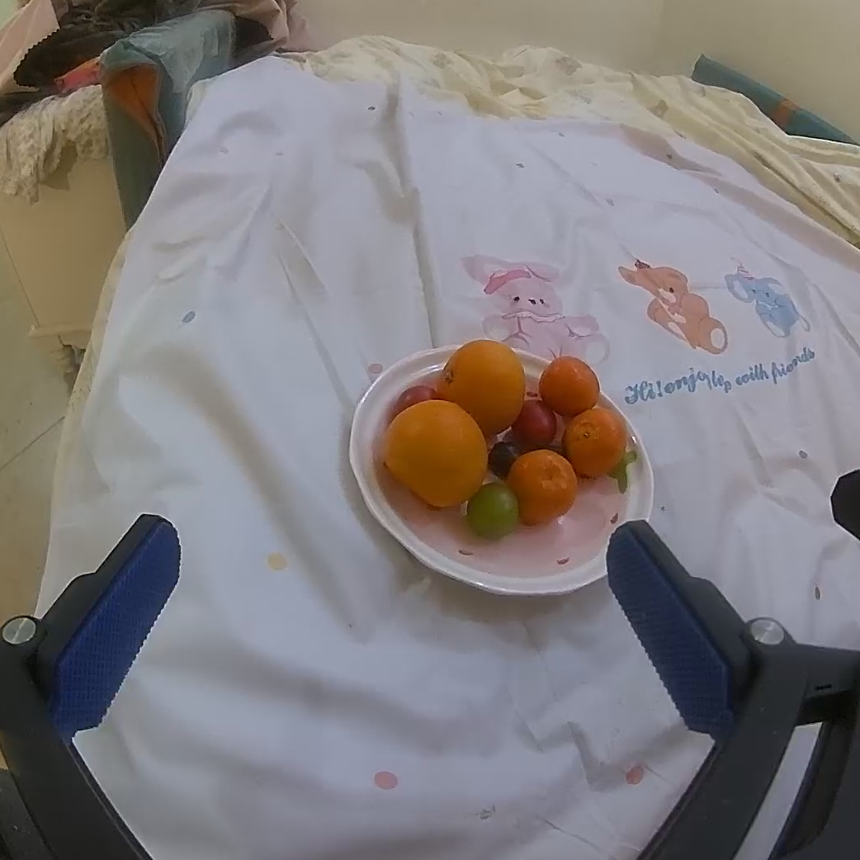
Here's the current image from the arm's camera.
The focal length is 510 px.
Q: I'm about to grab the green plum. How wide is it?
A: 32 mm
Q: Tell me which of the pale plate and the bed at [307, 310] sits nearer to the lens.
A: the pale plate
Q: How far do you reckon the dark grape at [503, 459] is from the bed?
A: 185 mm
